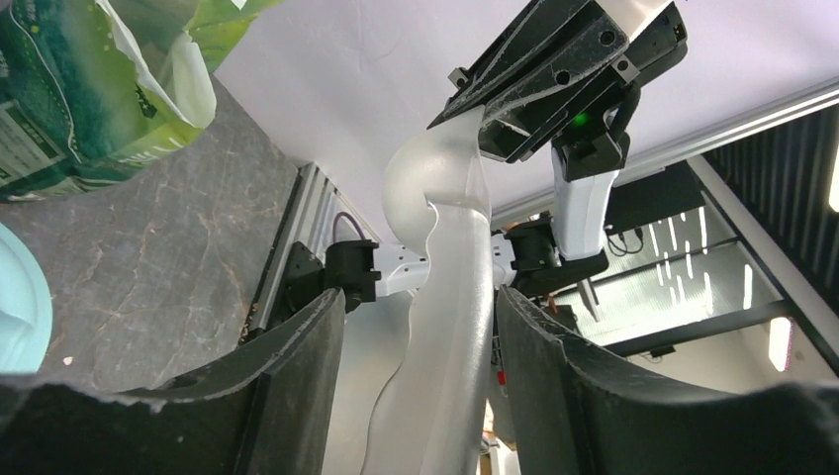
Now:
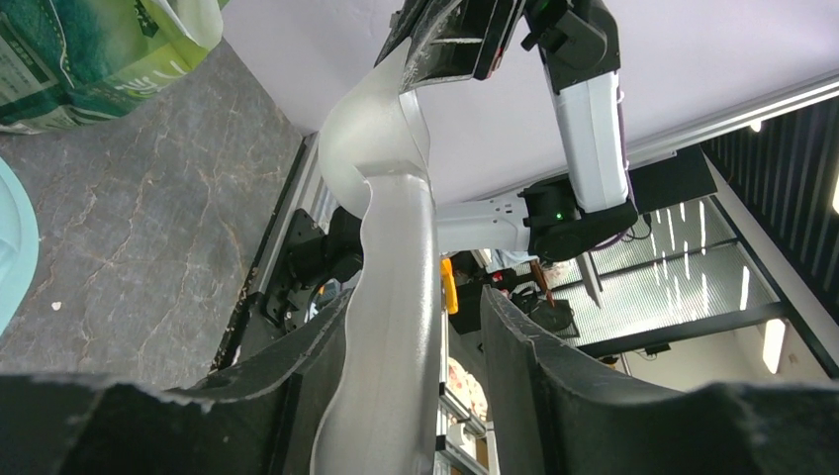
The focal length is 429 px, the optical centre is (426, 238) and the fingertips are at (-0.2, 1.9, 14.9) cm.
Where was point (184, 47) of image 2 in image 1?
[181, 127]
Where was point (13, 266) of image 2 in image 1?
[29, 340]
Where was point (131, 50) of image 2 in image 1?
[132, 129]
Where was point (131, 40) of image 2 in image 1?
[132, 119]
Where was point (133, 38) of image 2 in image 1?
[134, 118]
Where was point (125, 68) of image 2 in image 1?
[127, 146]
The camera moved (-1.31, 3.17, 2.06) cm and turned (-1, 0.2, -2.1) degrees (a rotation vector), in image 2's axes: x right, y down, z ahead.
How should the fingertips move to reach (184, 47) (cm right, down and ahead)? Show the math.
Match in image 1: (181, 127)
Lens distortion: small
With the camera's turn undone = (181, 127) rotated by (1, -0.2, 2.1) degrees = (182, 110)
Shift in y = 110 − 47 = 63 px
Pixels from centre = 110 − 238 = -128 px
Depth = (focal length × move down − pixels from centre × move ahead) ÷ shift = (429 × 3.17 − (-128) × 2.06) ÷ 63 = (1359.93 − (-263.68)) ÷ 63 = 1623.61 ÷ 63 = 25.8 cm
Right of the camera ≈ -14.8 cm
Down from the camera ≈ -11.6 cm
Offset = (right, down, depth) − fingertips = (-14.8, -11.6, 25.8) − (-0.2, 1.9, 14.9) = (-14.6, -13.5, 10.9) cm
Between the fingers? no
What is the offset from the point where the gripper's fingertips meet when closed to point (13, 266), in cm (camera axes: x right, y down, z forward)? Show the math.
Match in image 1: (29, 340)
Lens distortion: small
With the camera's turn undone = (29, 340) rotated by (1, -0.2, 2.1) degrees = (24, 318)
Shift in y = 318 − 266 = 52 px
Pixels from centre = 318 − 238 = 80 px
Depth = (focal length × move down − pixels from centre × move ahead) ÷ shift = (429 × 3.17 − 80 × 2.06) ÷ 52 = (1359.93 − 164.8) ÷ 52 = 1195.13 ÷ 52 = 23.0 cm
Right of the camera ≈ -22.4 cm
Down from the camera ≈ 1.5 cm
Offset = (right, down, depth) − fingertips = (-22.4, 1.5, 23.0) − (-0.2, 1.9, 14.9) = (-22.2, -0.4, 8.1) cm
Between the fingers? no
